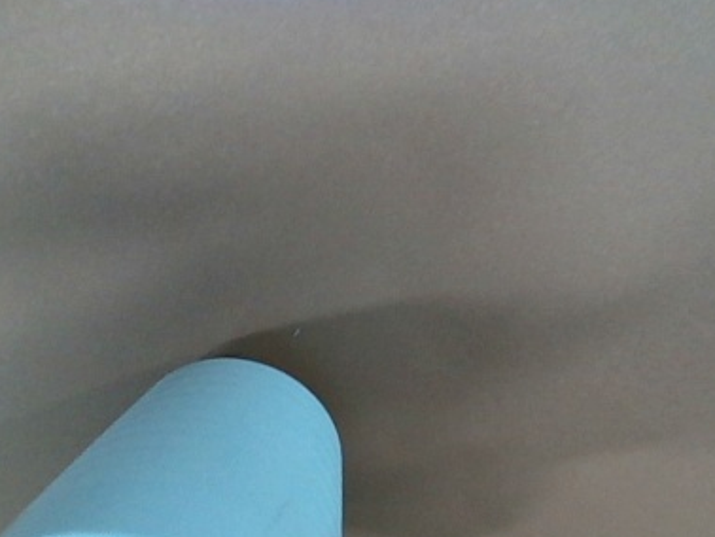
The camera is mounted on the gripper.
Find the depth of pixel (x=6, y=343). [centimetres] Around 20.9 cm.
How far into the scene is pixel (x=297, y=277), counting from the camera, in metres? It's 0.192 m away.
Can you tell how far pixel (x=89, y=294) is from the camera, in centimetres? About 20.0 cm from the camera.
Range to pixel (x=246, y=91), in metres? About 0.177 m.
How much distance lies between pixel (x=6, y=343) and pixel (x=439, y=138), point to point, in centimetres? Approximately 13.4 cm.
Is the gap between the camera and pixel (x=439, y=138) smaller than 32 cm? Yes
